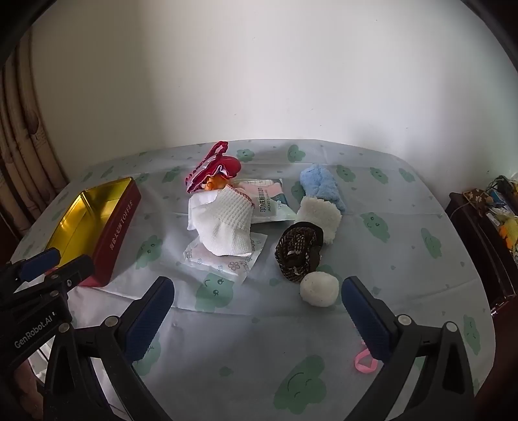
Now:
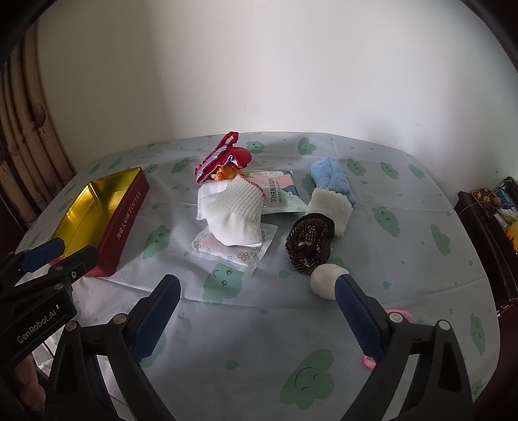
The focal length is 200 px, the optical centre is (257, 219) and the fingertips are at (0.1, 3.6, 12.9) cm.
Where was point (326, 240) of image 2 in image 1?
[315, 248]
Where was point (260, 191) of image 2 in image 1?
[249, 201]
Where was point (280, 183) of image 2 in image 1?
[269, 192]
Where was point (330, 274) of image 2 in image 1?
[319, 282]
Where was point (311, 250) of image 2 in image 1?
[301, 258]
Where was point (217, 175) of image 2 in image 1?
[207, 184]
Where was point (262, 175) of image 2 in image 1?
[251, 184]
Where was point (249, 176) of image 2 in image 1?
[238, 186]
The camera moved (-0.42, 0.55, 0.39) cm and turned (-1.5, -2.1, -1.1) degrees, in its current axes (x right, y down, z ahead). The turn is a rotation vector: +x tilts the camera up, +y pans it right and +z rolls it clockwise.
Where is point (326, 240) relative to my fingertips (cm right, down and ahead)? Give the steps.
Same point in image 1: (315, 248)
Lens distortion: small
Without the rotation = (315, 248) rotated by (1.5, 2.1, 1.1) degrees = (322, 244)
Parallax in x = 322 - 326 = -4 px, too small to triangulate
Depth by eye ≈ 22.8 cm
Right of the camera ≈ 8.1 cm
Down from the camera ≈ 2.5 cm
Offset = (right, down, depth) - fingertips = (8.1, 2.5, 22.8) - (0.1, 3.6, 12.9) = (8.0, -1.1, 9.9) cm
Between the fingers? no
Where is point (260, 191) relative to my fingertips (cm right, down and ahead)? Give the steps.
Same point in image 1: (249, 201)
Lens distortion: small
Without the rotation = (249, 201) rotated by (1.5, 2.1, 1.1) degrees = (257, 196)
Parallax in y = 196 - 191 = 5 px, too small to triangulate
Depth by eye ≈ 25.4 cm
Right of the camera = (x - centre x) · depth / focal length = (260 - 257) · 25.4 / 200 = 0.4 cm
Down from the camera = (y - centre y) · depth / focal length = (191 - 219) · 25.4 / 200 = -3.6 cm
Offset = (right, down, depth) - fingertips = (0.4, -3.6, 25.4) - (0.1, 3.6, 12.9) = (0.3, -7.2, 12.5) cm
Between the fingers? no
